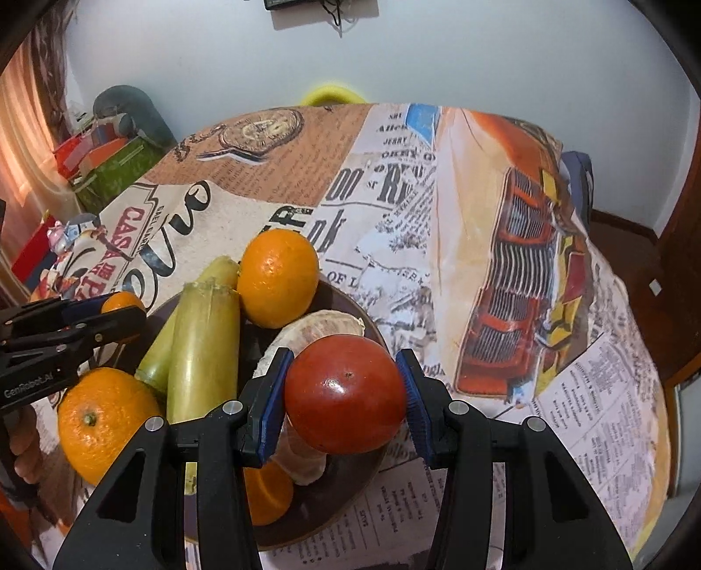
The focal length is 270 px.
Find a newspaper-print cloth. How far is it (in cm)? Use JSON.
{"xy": [439, 216], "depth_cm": 22.3}
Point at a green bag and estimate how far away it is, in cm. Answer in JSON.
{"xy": [137, 157], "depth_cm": 98.1}
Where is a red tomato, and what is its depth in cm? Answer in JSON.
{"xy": [344, 386], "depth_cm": 8.6}
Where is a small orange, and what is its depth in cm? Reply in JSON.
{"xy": [278, 279], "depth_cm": 14.7}
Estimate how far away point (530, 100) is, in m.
0.696
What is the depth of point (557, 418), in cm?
10.9
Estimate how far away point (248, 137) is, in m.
0.341
